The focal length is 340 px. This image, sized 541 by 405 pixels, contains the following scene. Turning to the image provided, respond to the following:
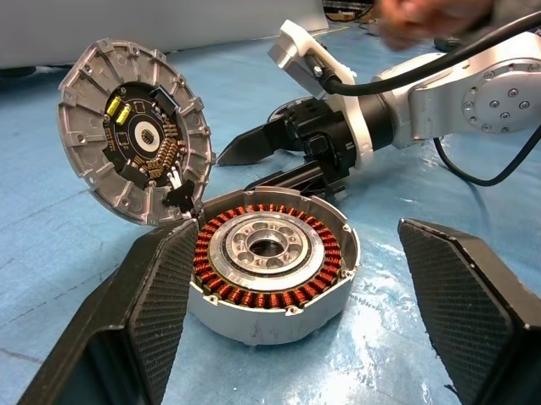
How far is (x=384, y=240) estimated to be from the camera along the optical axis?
22.1cm

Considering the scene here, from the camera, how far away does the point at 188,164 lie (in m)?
0.193

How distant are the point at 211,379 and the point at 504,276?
121 mm

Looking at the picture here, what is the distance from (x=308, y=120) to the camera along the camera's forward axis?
237mm

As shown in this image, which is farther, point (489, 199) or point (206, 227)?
point (489, 199)

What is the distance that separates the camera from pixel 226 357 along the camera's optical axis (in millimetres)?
151

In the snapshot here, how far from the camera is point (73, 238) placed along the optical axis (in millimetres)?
214

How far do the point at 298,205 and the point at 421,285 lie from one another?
11.3 centimetres

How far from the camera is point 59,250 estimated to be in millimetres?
204

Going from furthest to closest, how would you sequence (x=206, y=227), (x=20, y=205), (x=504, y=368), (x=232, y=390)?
(x=20, y=205)
(x=206, y=227)
(x=232, y=390)
(x=504, y=368)

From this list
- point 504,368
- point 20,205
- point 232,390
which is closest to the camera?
point 504,368

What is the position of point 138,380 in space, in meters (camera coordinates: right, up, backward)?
(-0.026, -0.035, -0.064)

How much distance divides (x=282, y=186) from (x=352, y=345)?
0.354 feet

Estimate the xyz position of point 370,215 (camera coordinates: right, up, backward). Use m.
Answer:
(0.073, -0.010, -0.243)

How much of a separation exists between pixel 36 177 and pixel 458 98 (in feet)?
1.075

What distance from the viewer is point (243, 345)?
15.7cm

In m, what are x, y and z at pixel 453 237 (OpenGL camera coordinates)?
(0.044, -0.008, -0.079)

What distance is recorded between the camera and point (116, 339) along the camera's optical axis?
0.193ft

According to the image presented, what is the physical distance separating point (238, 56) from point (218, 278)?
62.3 centimetres

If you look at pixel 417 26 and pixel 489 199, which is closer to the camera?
pixel 417 26

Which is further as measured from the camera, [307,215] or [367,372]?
[307,215]

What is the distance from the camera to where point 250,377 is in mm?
143

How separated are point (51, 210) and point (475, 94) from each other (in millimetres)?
302
